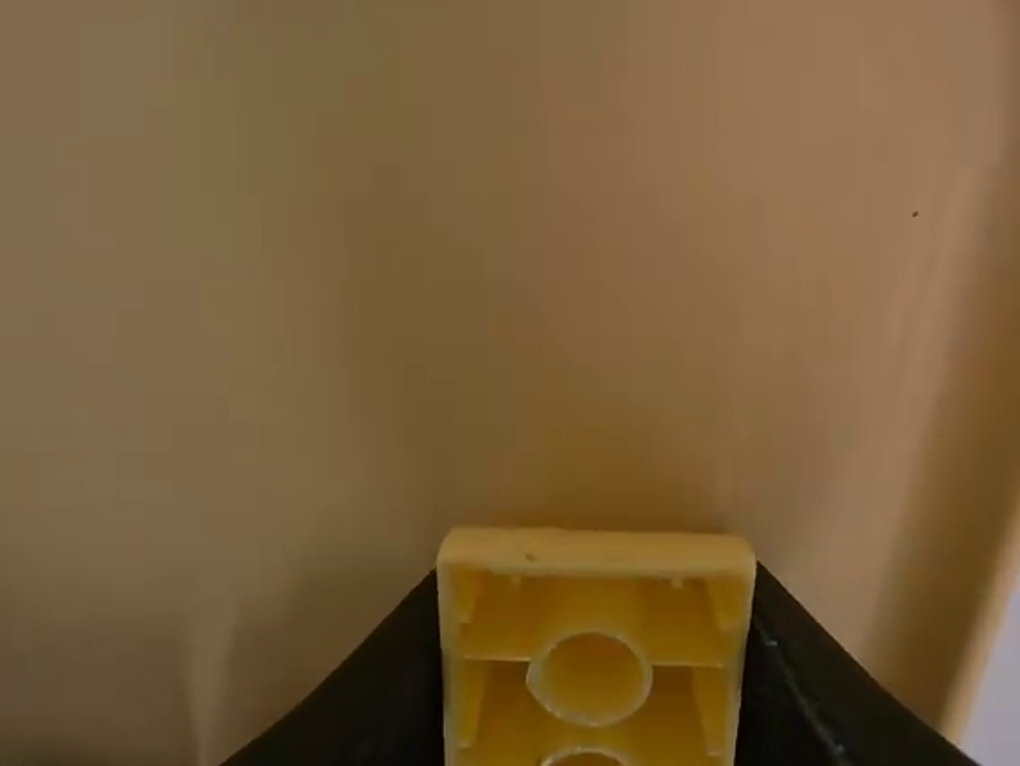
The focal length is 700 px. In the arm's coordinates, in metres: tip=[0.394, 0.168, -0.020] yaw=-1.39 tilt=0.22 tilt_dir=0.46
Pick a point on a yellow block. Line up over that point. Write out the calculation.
Yellow block: at (600, 607)
Where the gripper would land: (591, 596)
Gap right in the image ≈ 0.002 m
Gap up in the image ≈ 0.010 m
Image right, in the arm's axes = (cos(yaw), sin(yaw)) = (cos(-1.39), sin(-1.39)) = (0.180, -0.984)
Image up, in the arm's axes = (-sin(yaw), cos(yaw)) = (0.984, 0.180)
Move = gap right * image right + gap up * image up = 0.002 * (0.180, -0.984) + 0.010 * (0.984, 0.180) = (0.010, 0.000) m
Goal = tip + move = (0.394, 0.168) + (0.010, 0.000) = (0.404, 0.168) m
Distance to move = sqrt(0.010^2 + 0.000^2) = 0.010 m
Lined up before the move (within 0.02 m)? 0.010 < 0.02, so yes
